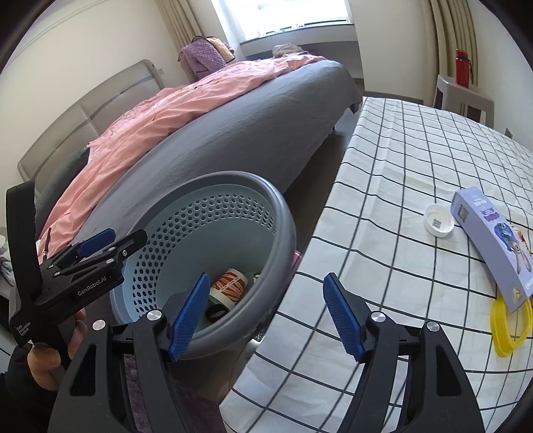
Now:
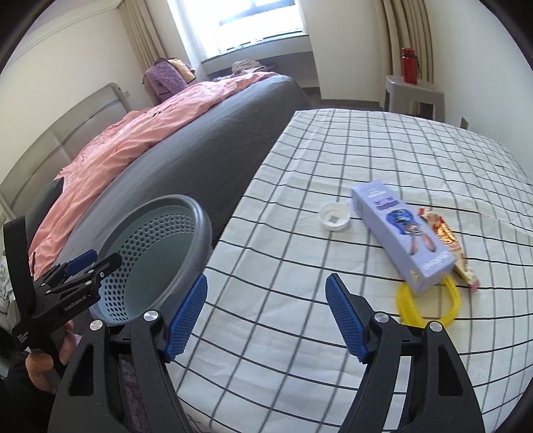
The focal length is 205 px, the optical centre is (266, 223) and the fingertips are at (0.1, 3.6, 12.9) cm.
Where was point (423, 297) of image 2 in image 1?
[511, 315]
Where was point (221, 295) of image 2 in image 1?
[323, 314]
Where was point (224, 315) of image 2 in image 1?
[325, 340]
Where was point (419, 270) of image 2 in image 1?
[523, 290]
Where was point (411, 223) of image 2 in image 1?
[513, 239]
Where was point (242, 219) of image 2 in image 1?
[340, 212]
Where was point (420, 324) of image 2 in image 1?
[509, 342]
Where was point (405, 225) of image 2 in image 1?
[509, 241]
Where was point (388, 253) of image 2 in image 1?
[488, 268]
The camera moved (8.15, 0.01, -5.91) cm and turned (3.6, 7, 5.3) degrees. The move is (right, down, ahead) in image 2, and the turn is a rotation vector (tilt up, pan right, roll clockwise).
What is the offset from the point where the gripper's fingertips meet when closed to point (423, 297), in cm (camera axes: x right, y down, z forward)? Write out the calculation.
In image 1: (511, 315)
Lens distortion: too large to triangulate
Estimated depth ≈ 15.4 cm
Right of the camera ≈ 16.0 cm
Down from the camera ≈ 7.6 cm
Offset = (right, down, depth) - fingertips = (16.0, 7.6, 15.4) - (0.1, 3.6, 12.9) = (15.9, 4.0, 2.5) cm
Is that point where the fingertips would close? no
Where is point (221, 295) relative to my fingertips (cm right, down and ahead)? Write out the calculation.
In image 1: (323, 314)
Lens distortion: too large to triangulate
Estimated depth ≈ 20.5 cm
Right of the camera ≈ -4.8 cm
Down from the camera ≈ 7.7 cm
Offset = (right, down, depth) - fingertips = (-4.8, 7.7, 20.5) - (0.1, 3.6, 12.9) = (-4.9, 4.1, 7.6) cm
Is that point where the fingertips would close? no
